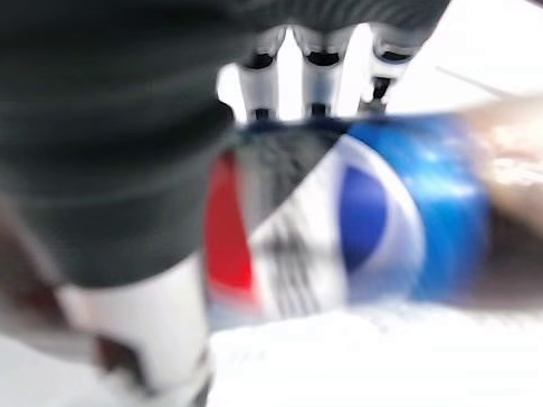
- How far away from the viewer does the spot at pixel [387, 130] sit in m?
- Seen from the camera, the spot at pixel [387, 130] lies at a depth of 0.10 m.
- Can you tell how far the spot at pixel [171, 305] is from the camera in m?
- The range from the camera to the spot at pixel [171, 305] is 0.07 m.
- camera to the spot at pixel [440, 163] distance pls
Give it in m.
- Seen from the camera, the spot at pixel [440, 163] lies at a depth of 0.09 m.
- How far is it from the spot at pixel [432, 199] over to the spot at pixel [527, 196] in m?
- The distance of the spot at pixel [432, 199] from the spot at pixel [527, 196] is about 0.02 m.
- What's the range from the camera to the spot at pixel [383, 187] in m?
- The spot at pixel [383, 187] has a depth from the camera of 0.09 m.
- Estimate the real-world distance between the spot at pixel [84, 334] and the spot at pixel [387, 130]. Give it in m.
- The distance of the spot at pixel [84, 334] from the spot at pixel [387, 130] is about 0.09 m.
